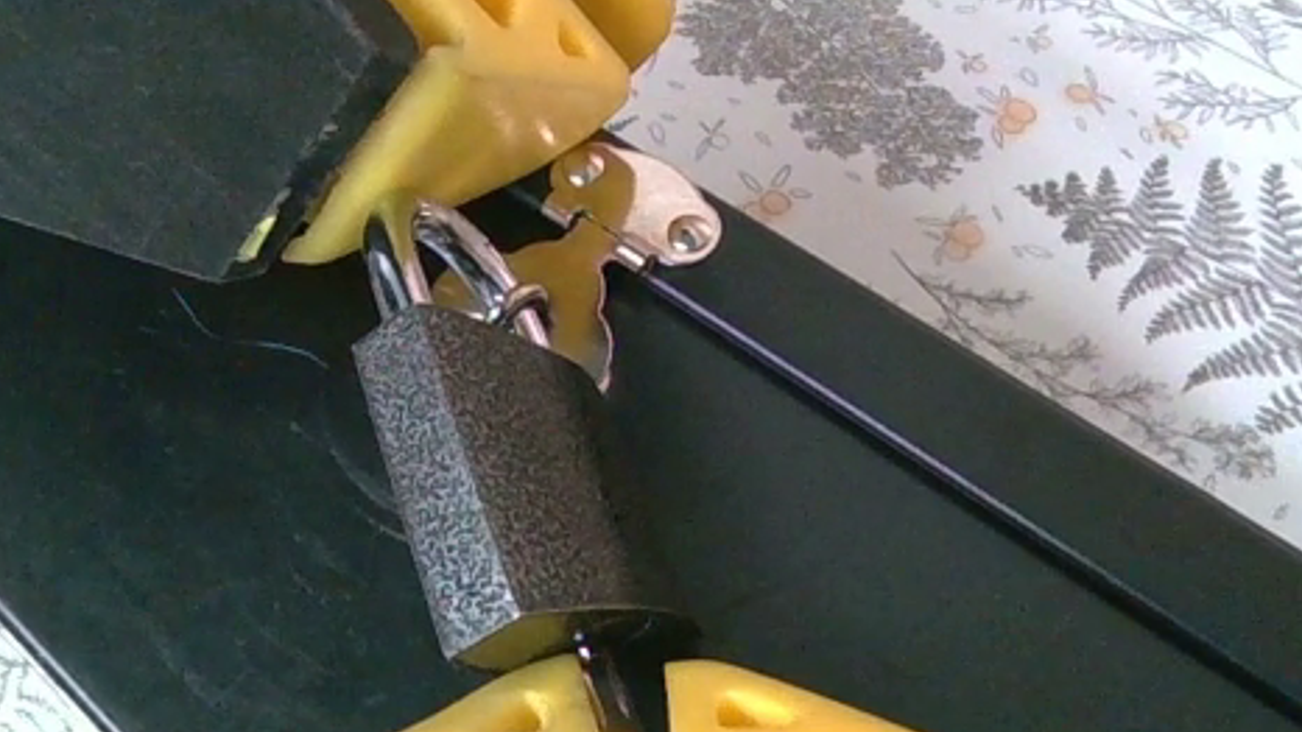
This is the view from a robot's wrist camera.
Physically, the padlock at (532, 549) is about 44 mm in length.
